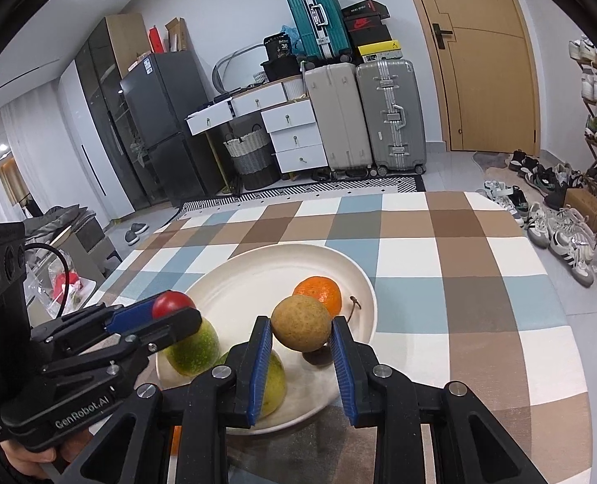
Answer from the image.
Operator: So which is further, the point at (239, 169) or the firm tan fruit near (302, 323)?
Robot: point at (239, 169)
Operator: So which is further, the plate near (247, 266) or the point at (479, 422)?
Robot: plate near (247, 266)
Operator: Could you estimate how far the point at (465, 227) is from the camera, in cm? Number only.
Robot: 32.9
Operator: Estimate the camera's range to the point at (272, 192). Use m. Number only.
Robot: 2.268
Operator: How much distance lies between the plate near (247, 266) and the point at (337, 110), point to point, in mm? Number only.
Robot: 1841
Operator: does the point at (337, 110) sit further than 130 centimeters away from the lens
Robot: yes
